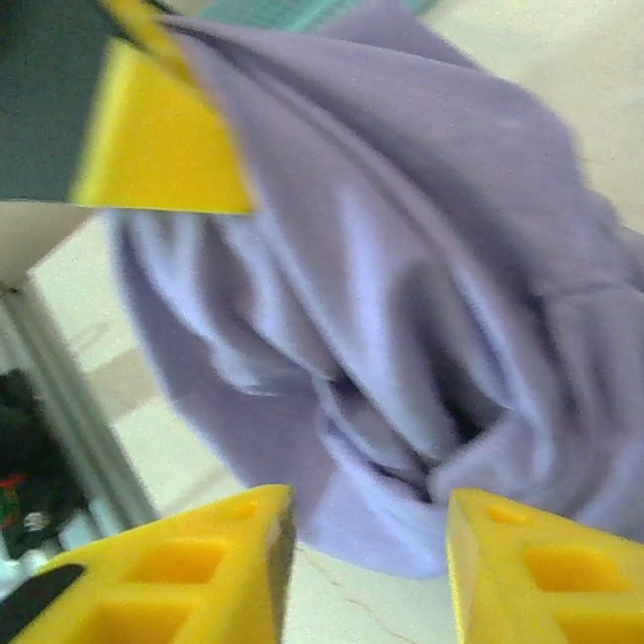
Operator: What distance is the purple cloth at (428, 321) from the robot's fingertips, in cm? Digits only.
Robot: 5.4
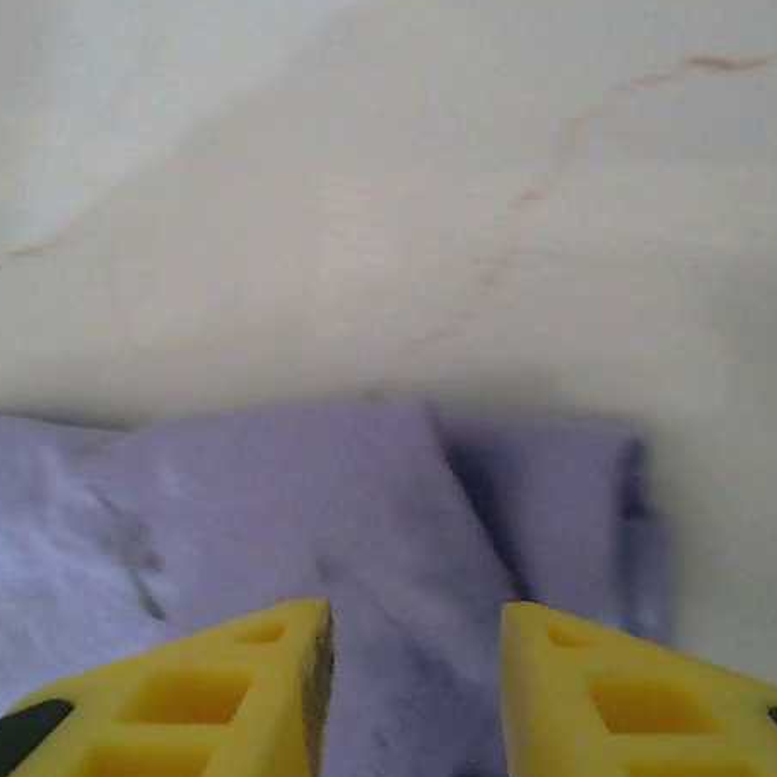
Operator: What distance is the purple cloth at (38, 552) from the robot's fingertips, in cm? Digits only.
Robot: 18.2
